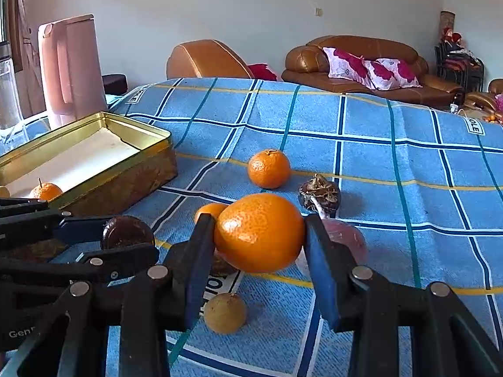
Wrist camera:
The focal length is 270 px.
Q1. If a sensor reports each object's distance from the lens in meters, which reading would be higher, the big orange at (260, 232) or the dark date-like fruit at (121, 230)?
A1. the dark date-like fruit

Q2. If the dark date-like fruit at (121, 230) stays put and the big orange at (260, 232) is nudged so they separate, which way is the big orange at (260, 232) nudged, left or right, as the camera sees it?
A2. right

Q3. Suppose a depth-based mist overlay is applied to the picture. Which of the big orange at (260, 232) or the dark date-like fruit at (121, 230) would be hidden less by the mist?
A3. the big orange

Q4. Which half of the photo should I crop off to remove the dark date-like fruit at (121, 230), right or left?
A4. left

